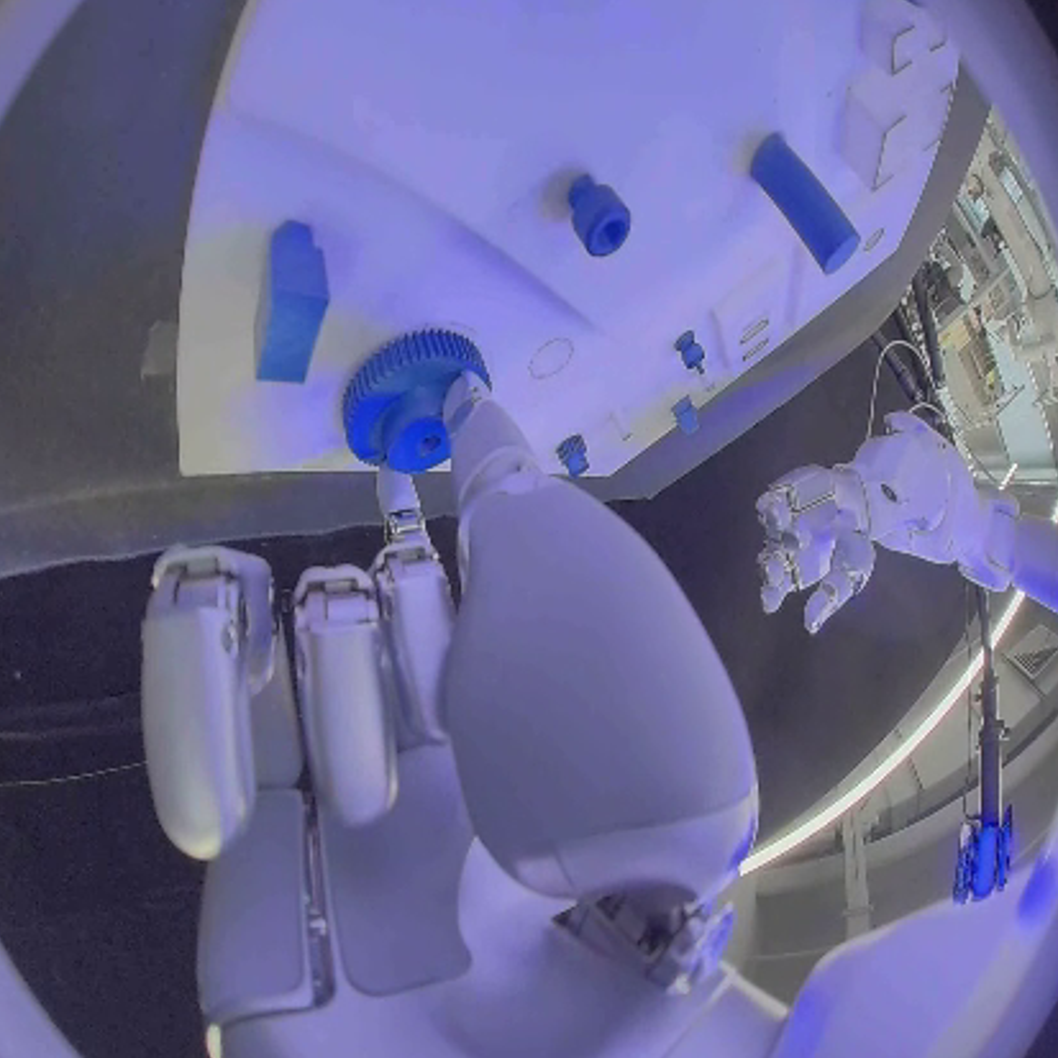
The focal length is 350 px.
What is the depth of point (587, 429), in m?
0.245
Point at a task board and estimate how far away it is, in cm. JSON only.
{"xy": [534, 147], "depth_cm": 5.9}
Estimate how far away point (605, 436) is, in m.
0.276
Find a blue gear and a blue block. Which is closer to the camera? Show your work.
Blue gear: at (416, 406), depth ≈ 11.8 cm
Blue block: at (290, 298), depth ≈ 5.4 cm
Comparison: 5.4 < 11.8
Closer: blue block
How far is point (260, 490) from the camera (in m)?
0.143
